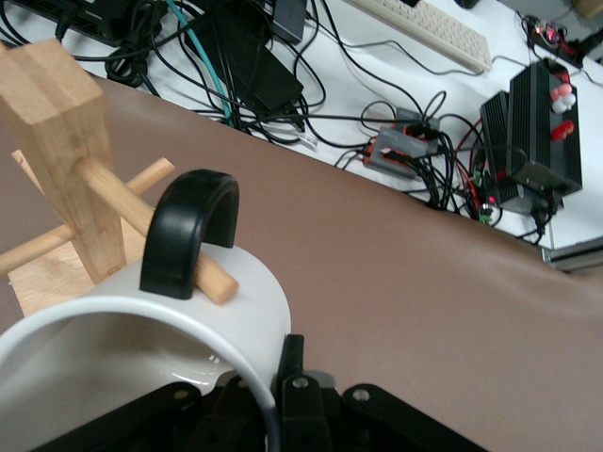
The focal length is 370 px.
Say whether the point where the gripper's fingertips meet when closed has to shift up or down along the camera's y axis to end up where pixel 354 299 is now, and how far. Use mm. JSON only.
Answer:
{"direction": "down", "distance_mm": 37}

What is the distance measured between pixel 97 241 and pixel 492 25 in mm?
1099

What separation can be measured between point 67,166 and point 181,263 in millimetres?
65

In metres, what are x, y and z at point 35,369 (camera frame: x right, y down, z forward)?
(-0.096, 0.050, 0.130)

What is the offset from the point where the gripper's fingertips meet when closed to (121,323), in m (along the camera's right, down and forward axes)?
(-0.078, -0.017, 0.010)

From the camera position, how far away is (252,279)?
152 millimetres

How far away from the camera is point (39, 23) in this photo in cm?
48.2

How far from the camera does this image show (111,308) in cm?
10.4

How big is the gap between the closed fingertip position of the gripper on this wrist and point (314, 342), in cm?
32.3

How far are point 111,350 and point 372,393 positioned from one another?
0.417 ft

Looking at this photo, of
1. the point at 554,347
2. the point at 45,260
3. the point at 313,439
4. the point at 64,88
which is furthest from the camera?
the point at 554,347

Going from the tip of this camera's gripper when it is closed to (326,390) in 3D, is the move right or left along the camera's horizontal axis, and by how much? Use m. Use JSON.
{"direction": "right", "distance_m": 0.018}

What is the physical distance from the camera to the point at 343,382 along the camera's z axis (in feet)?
1.547

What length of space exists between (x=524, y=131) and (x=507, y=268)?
9.82 inches

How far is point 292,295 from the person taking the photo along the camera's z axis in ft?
1.594

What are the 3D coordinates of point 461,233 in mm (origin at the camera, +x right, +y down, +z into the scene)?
(275, 5, 638)

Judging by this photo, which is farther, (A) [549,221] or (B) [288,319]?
(A) [549,221]

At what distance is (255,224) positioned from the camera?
49.9 centimetres

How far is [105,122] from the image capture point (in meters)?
0.128

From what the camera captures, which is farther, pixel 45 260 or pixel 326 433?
pixel 45 260

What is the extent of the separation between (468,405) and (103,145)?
582 millimetres

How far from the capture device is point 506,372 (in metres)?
0.576

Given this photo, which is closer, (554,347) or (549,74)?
(554,347)

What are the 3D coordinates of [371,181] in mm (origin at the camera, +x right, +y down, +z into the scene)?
(110, -80, 601)

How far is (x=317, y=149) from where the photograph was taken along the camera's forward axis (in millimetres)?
593

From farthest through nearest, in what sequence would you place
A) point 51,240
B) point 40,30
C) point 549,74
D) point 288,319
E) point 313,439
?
point 549,74, point 40,30, point 51,240, point 288,319, point 313,439

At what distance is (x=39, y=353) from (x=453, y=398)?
1.774 ft
